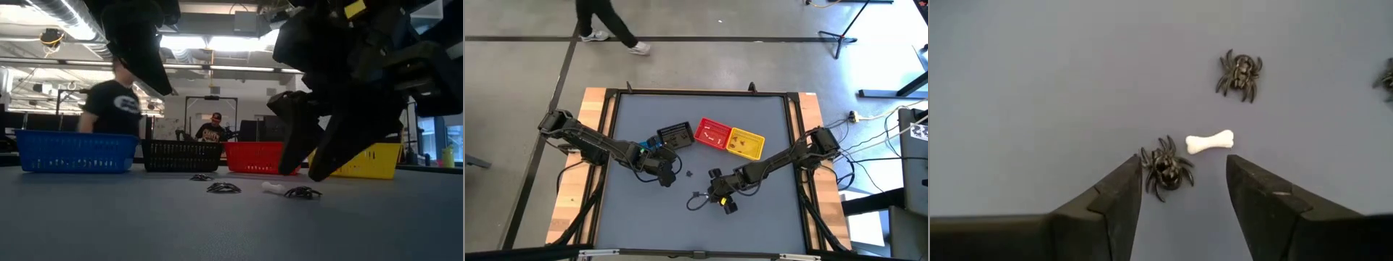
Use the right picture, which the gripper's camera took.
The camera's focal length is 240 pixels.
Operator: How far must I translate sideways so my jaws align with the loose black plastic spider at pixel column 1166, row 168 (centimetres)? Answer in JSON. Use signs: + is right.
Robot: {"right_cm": -0.8}
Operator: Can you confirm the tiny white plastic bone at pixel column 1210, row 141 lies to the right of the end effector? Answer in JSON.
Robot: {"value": true}
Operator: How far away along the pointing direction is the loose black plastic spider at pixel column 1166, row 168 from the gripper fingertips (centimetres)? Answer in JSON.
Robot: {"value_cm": 1.1}
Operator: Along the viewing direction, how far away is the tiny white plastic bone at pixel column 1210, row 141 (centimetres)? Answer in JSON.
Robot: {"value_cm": 12.4}
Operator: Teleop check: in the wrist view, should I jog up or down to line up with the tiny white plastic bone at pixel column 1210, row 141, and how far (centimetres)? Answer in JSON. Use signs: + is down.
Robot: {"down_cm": -0.6}
